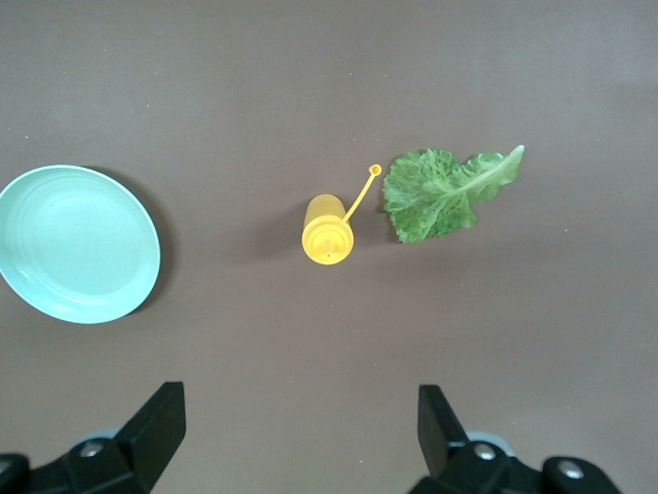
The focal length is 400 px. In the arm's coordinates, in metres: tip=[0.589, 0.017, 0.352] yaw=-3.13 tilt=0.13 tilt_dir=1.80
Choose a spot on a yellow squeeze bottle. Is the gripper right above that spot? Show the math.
Yellow squeeze bottle: pixel (327, 237)
Where the gripper would land: (310, 259)
Offset right in the image ≈ 0.015 m
Offset up in the image ≈ 0.021 m
Image right, in the arm's axes = (cos(yaw), sin(yaw)) = (cos(-3.13), sin(-3.13)) = (-1.000, -0.012)
Image up, in the arm's axes = (-sin(yaw), cos(yaw)) = (0.012, -1.000)
Move = offset right * image right + offset up * image up = 0.015 * (-1.000, -0.012) + 0.021 * (0.012, -1.000) = (-0.015, -0.021) m
Target = tip + move = (0.589, 0.017) + (-0.015, -0.021) = (0.574, -0.004) m
Length of the move = sqrt((-0.015)^2 + (-0.021)^2) = 0.026 m
Lined up (within 0.02 m)? 0.026 >= 0.02, so no
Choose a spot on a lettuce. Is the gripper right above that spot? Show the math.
Lettuce: pixel (430, 190)
Where the gripper would land: (310, 259)
Offset right in the image ≈ 0.144 m
Offset up in the image ≈ 0.046 m
Image right, in the arm's axes = (cos(yaw), sin(yaw)) = (cos(-3.13), sin(-3.13)) = (-1.000, -0.012)
Image up, in the arm's axes = (-sin(yaw), cos(yaw)) = (0.012, -1.000)
Move = offset right * image right + offset up * image up = 0.144 * (-1.000, -0.012) + 0.046 * (0.012, -1.000) = (-0.143, -0.048) m
Target = tip + move = (0.589, 0.017) + (-0.143, -0.048) = (0.446, -0.031) m
Length of the move = sqrt((-0.143)^2 + (-0.048)^2) = 0.151 m
Lined up (within 0.02 m)? 0.151 >= 0.02, so no
